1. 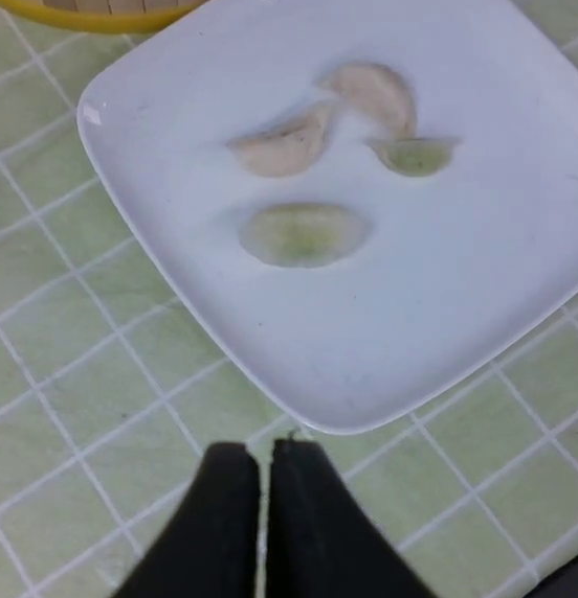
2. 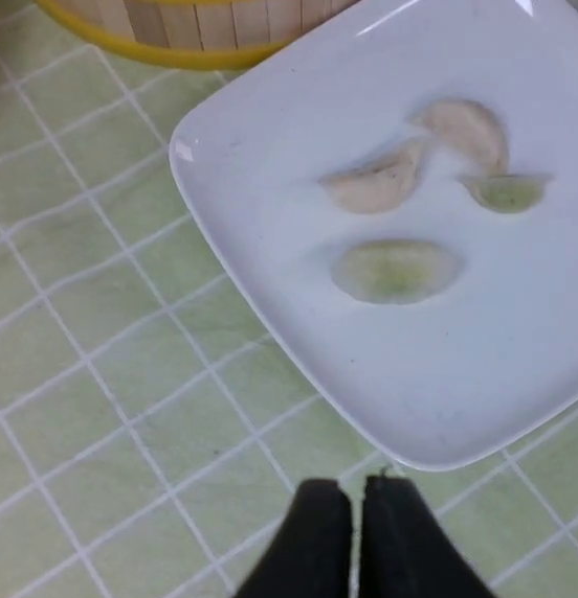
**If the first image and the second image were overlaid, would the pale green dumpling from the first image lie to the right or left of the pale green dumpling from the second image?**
left

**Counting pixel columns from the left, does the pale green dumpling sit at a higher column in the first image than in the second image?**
no

